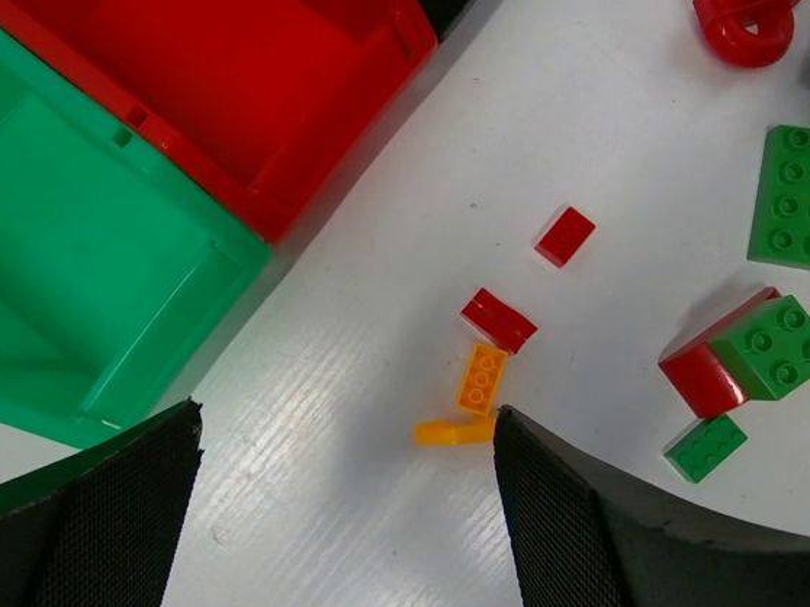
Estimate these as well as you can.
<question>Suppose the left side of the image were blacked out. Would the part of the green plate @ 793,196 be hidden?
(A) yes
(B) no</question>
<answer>B</answer>
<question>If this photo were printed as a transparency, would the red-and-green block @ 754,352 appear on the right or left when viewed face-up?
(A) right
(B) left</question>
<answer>A</answer>
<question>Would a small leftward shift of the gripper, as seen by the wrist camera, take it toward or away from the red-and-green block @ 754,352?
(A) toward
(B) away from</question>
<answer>B</answer>
